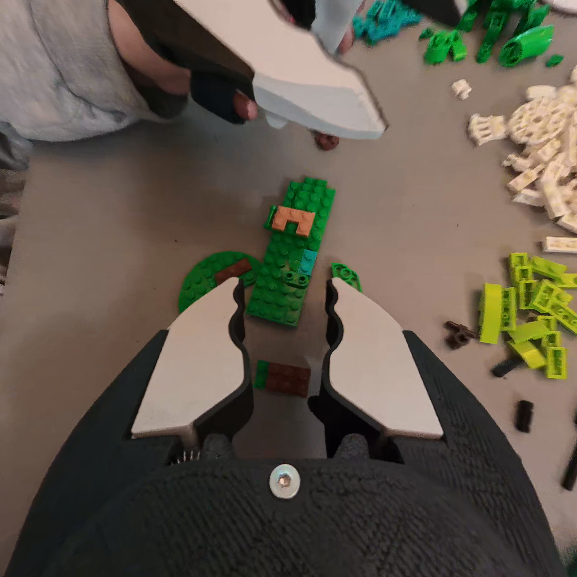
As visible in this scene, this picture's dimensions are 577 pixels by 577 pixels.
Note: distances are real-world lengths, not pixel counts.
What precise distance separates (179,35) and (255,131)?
0.116 metres

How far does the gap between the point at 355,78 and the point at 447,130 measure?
0.127 meters

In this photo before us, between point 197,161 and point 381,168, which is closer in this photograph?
point 381,168

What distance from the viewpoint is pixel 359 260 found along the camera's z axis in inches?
6.73

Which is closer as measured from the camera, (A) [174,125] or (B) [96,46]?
(B) [96,46]

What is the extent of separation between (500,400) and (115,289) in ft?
0.807

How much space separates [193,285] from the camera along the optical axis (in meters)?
0.177

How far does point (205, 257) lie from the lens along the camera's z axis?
0.185 m

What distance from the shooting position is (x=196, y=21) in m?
0.101

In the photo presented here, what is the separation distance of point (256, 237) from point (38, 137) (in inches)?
8.18

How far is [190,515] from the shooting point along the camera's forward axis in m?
0.044

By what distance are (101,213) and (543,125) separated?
31.0 cm

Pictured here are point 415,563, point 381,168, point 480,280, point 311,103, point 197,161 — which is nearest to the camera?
point 415,563

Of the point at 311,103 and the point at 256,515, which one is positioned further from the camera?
the point at 311,103

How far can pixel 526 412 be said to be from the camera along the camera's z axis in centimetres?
13.2

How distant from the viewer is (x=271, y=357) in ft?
0.525

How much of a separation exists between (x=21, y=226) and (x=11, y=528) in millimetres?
207

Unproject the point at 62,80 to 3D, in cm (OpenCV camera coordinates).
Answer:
(-15.2, -14.0, 18.3)

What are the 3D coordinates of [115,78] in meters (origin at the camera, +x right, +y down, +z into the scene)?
(-0.109, -0.131, 0.171)

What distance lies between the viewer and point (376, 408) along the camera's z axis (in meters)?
0.066

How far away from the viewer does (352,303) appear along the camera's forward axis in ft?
0.350

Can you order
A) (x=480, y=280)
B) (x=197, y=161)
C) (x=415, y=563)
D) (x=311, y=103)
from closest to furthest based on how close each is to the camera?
(x=415, y=563) < (x=311, y=103) < (x=480, y=280) < (x=197, y=161)

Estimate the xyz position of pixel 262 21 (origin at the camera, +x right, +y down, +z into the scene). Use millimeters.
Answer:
(-9, -98, 101)
